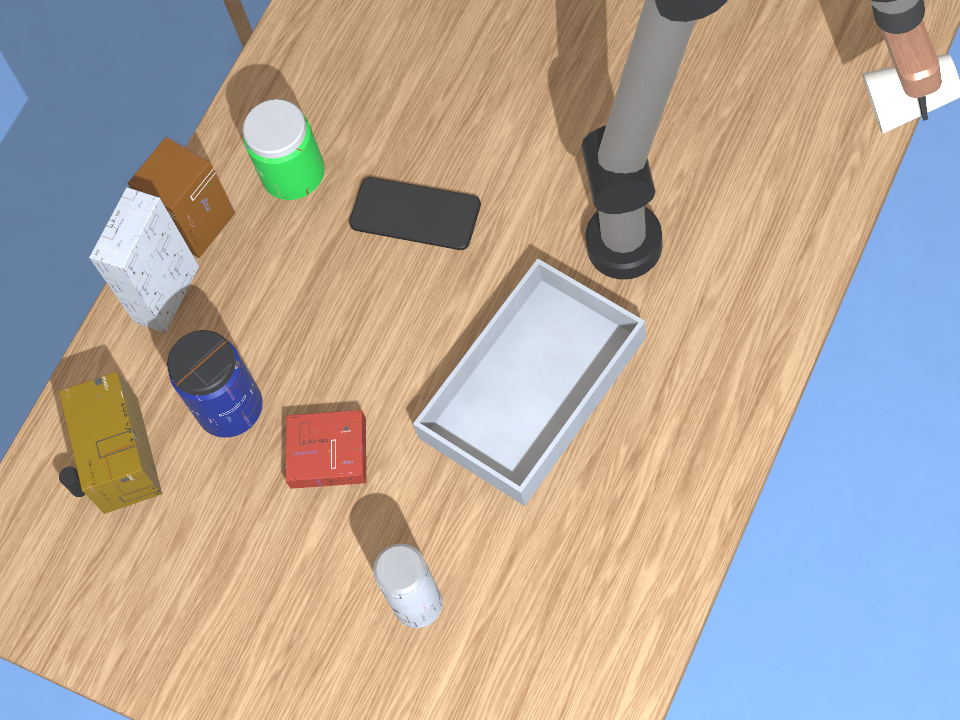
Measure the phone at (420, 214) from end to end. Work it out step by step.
Real size ≈ 14.5 cm
Edge pixels: (355, 202), (474, 224)
Apparent size = √((474 - 355)² + (224 - 202)²) = 121 px
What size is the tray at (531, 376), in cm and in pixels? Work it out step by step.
Real size ≈ 24.5 cm
Edge pixels: (466, 468), (593, 291)
Apparent size = √((593 - 466)² + (468 - 291)²) = 218 px
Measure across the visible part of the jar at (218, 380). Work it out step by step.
Real size ≈ 7.4 cm
Edge pixels: (185, 403), (243, 364)
Apparent size = √((243 - 185)² + (403 - 364)²) = 70 px
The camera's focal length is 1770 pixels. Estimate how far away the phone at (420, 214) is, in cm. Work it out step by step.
Depth = focal length × real size / apparent size = 1770 × 14.5 / 121 = 212.1 cm
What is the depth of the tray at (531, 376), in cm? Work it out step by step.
Depth = focal length × real size / apparent size = 1770 × 24.5 / 218 = 198.9 cm
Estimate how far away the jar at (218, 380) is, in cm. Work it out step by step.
Depth = focal length × real size / apparent size = 1770 × 7.4 / 70 = 187.1 cm
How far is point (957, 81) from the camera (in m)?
1.785
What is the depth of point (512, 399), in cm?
196.3
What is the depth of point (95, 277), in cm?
309.4
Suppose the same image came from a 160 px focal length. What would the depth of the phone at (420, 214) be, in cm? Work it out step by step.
Depth = focal length × real size / apparent size = 160 × 14.5 / 121 = 19.2 cm
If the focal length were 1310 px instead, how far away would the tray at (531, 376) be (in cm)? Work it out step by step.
Depth = focal length × real size / apparent size = 1310 × 24.5 / 218 = 147.2 cm
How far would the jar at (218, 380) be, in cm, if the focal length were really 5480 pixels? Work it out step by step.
Depth = focal length × real size / apparent size = 5480 × 7.4 / 70 = 579.3 cm
